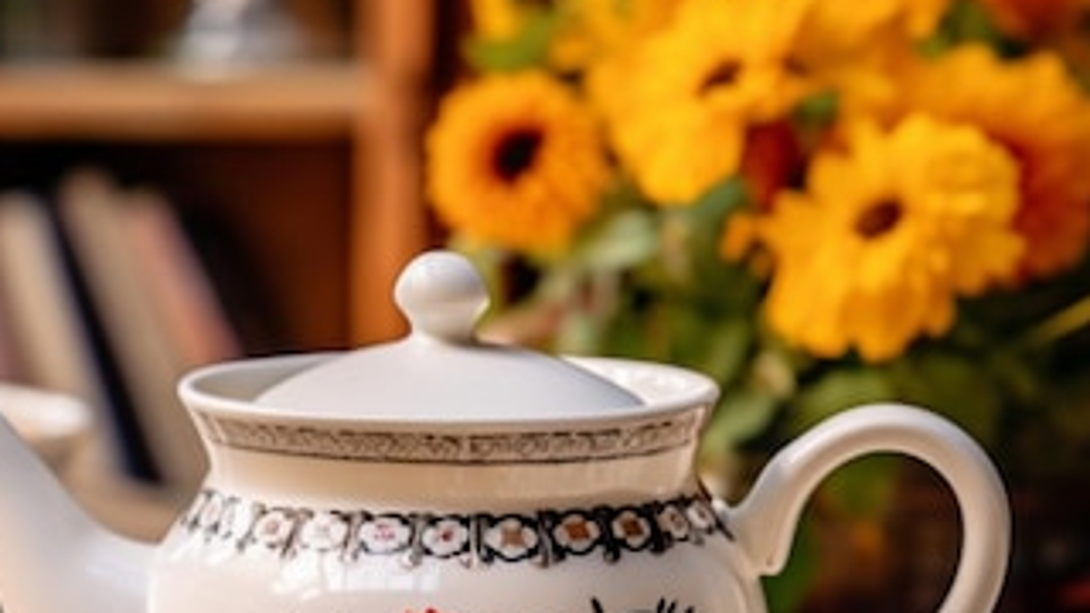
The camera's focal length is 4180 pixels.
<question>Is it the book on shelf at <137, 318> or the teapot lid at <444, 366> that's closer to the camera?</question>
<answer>the teapot lid</answer>
